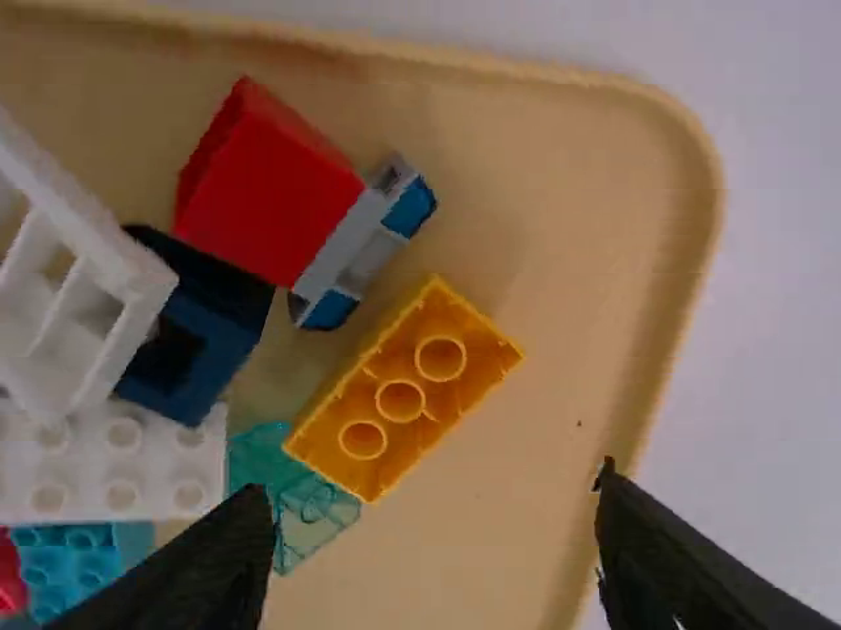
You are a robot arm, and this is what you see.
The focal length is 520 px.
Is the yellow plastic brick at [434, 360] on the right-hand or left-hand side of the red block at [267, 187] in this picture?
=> Right.
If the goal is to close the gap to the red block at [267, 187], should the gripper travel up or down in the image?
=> Up.
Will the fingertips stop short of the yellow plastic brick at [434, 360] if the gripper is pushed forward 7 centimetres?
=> No.
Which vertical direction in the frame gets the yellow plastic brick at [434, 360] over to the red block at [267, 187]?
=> Up.
